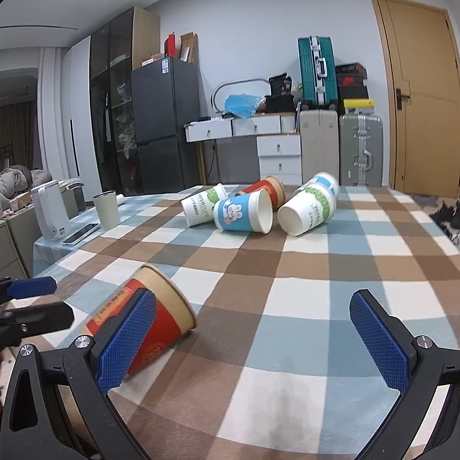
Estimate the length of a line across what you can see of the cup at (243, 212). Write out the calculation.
Real size ≈ 6.0 cm
Opposite edges: (239, 196), (248, 231)
Size in the image = √((248 − 239)² + (231 − 196)²) = 36 px
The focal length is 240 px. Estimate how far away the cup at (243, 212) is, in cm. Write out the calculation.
Distance from the camera = focal length × real size / size in the image = 240 × 6.0 / 36 = 40.0 cm
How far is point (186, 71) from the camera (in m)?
1.941
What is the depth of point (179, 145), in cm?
199.7
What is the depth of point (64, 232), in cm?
73.6
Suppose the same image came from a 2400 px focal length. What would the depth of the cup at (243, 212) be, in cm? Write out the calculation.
Distance from the camera = focal length × real size / size in the image = 2400 × 6.0 / 36 = 400.0 cm
